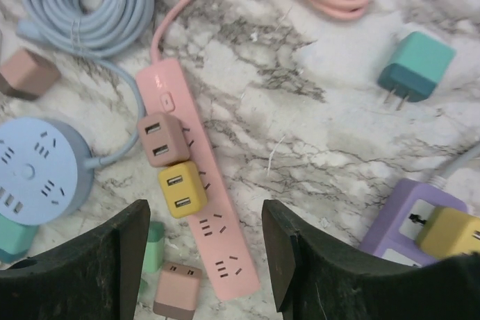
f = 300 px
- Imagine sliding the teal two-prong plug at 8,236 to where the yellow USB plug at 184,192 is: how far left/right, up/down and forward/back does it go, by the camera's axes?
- Right: 19 centimeters, up: 5 centimeters, back: 7 centimeters
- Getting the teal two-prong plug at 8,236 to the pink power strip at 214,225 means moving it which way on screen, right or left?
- Right
